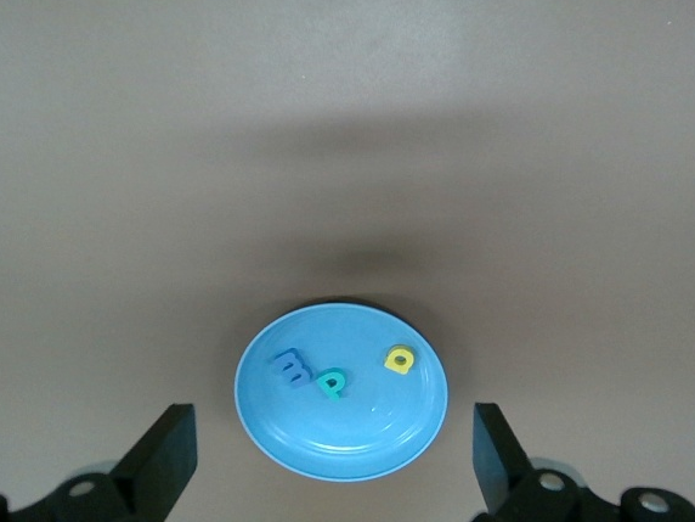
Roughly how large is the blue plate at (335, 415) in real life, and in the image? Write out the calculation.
Physical size: about 19.7 cm
Edge pixels: (235, 392), (447, 392)
Size in the image = 447 - 235 = 212 px
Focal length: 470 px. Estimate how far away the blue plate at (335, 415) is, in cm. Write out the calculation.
Depth = focal length * physical size / size in the image = 470 * 19.7 / 212 = 43.7 cm
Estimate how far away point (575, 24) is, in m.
0.357
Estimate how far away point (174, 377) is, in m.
0.461
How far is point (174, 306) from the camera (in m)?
0.437
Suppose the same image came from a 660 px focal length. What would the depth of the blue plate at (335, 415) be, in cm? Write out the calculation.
Depth = focal length * physical size / size in the image = 660 * 19.7 / 212 = 61.3 cm
